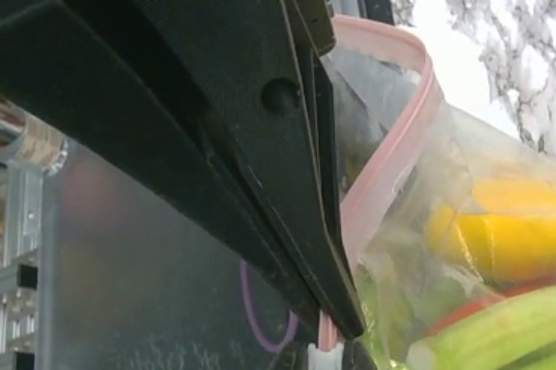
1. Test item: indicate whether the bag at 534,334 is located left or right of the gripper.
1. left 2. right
2
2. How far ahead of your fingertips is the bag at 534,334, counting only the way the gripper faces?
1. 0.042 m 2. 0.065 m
1
